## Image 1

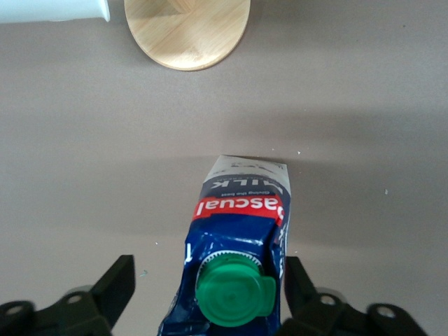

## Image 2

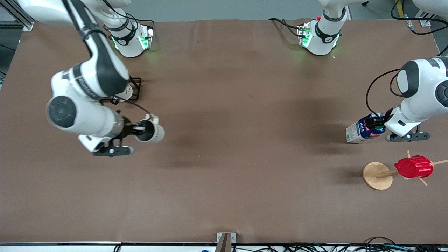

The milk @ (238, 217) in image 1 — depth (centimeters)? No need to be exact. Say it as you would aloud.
Thirteen centimetres.

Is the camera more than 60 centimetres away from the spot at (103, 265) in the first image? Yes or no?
No.

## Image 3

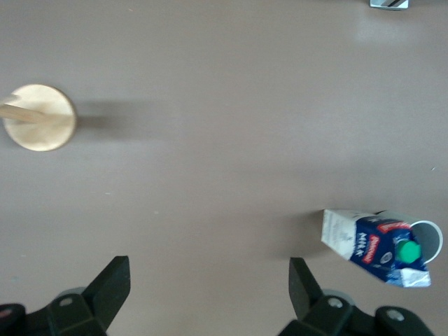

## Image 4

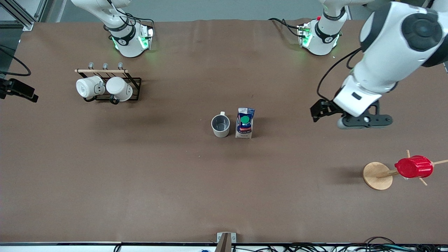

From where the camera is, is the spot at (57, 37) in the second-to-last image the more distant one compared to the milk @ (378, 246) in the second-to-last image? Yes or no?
Yes.

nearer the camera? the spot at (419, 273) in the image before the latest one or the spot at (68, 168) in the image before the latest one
The spot at (419, 273) in the image before the latest one.

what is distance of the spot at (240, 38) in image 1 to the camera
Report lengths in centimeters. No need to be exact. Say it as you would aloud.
Twenty-seven centimetres.

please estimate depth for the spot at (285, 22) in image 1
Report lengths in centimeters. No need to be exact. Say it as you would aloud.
Twenty-seven centimetres.

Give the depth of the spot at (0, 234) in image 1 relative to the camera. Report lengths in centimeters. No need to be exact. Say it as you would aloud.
Thirty-eight centimetres.

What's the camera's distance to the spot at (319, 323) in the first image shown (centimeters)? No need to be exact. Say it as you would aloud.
Nine centimetres.

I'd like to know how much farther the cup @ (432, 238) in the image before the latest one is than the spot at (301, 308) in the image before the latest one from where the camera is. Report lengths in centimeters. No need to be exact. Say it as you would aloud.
Thirty-nine centimetres.

